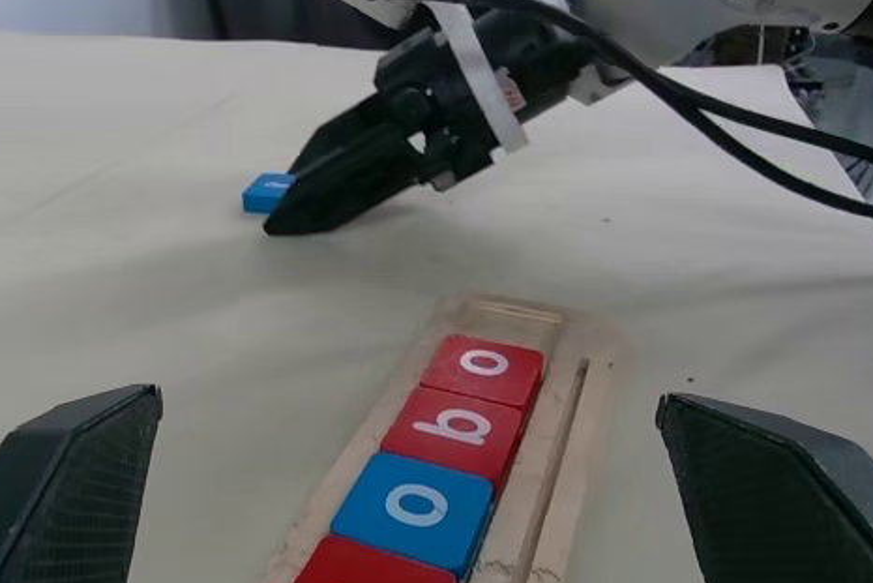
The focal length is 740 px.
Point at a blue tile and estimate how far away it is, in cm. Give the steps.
Pixel: (407, 507)
Opposite edges: (354, 487), (481, 532)
Apparent size = √((481 - 354)² + (532 - 487)²) = 135 px
True size ≈ 3.3 cm
Depth = focal length × true size / apparent size = 740 × 3.3 / 135 = 18.1 cm
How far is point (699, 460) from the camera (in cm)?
9.5
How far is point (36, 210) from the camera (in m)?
0.379
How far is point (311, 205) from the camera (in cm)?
32.5
